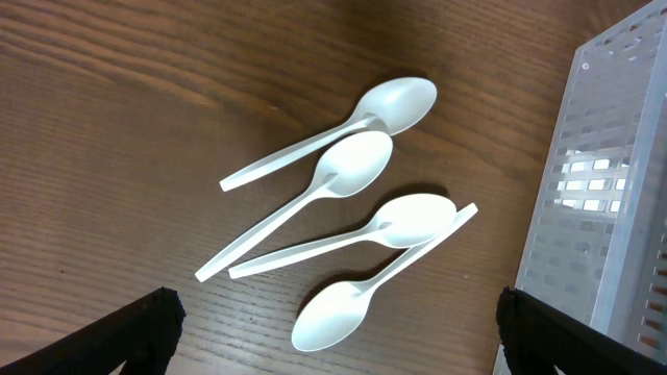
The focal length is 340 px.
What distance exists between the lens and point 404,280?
25.8 cm

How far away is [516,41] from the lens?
10.57 inches

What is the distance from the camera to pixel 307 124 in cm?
25.0

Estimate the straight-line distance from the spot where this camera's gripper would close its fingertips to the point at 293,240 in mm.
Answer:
156

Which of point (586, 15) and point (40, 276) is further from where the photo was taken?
point (586, 15)

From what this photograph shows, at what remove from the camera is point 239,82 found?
24.5cm

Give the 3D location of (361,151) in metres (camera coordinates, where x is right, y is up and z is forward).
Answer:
(0.018, 0.026, 0.242)

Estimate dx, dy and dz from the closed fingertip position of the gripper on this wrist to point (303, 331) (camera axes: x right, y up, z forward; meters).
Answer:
(-0.021, -0.067, 0.142)

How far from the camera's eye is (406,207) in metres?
0.247

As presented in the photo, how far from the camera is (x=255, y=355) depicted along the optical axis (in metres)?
0.245

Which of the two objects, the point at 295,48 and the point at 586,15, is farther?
the point at 586,15

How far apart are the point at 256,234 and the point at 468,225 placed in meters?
0.162

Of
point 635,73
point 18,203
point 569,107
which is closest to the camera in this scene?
point 635,73

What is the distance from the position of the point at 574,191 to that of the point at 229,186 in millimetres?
240

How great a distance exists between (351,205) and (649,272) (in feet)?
0.802

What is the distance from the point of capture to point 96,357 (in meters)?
0.064

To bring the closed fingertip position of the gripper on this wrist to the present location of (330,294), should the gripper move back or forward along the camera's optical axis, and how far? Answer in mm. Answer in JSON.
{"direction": "forward", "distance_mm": 146}

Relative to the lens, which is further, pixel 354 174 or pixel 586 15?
pixel 586 15

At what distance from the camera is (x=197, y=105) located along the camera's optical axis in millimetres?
242

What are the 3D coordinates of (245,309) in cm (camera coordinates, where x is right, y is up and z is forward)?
(-6.5, -8.8, 24.5)

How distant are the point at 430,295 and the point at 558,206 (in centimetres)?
11.3

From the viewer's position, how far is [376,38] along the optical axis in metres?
0.256

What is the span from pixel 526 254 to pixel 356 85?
18.7cm

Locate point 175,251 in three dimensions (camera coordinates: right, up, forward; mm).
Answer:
(-114, -45, 240)

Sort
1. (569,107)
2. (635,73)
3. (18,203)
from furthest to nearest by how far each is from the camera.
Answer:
(569,107)
(18,203)
(635,73)

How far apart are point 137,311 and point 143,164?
7.49 inches

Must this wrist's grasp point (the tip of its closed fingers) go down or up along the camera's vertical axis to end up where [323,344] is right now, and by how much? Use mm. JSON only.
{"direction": "down", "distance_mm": 77}
